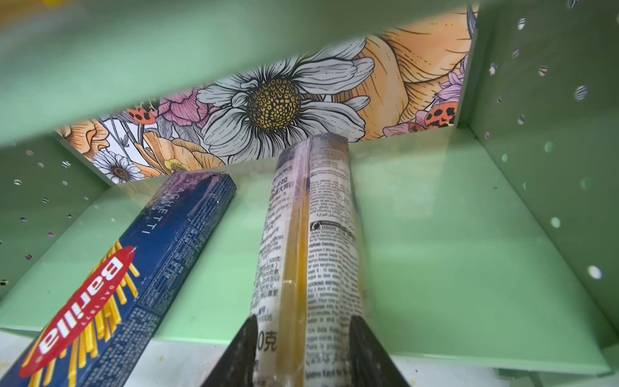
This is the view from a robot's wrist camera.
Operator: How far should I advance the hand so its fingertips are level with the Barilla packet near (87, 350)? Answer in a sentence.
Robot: Only counting the approach direction, the Barilla packet is forward of the fingertip plane by 1.8 centimetres.
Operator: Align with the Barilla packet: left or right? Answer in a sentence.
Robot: From the hand's current position, the Barilla packet is to the left.
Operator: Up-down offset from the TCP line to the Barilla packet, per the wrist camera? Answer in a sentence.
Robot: In the end effector's frame, the Barilla packet's up/down displacement from the approach line is 4.8 centimetres down.
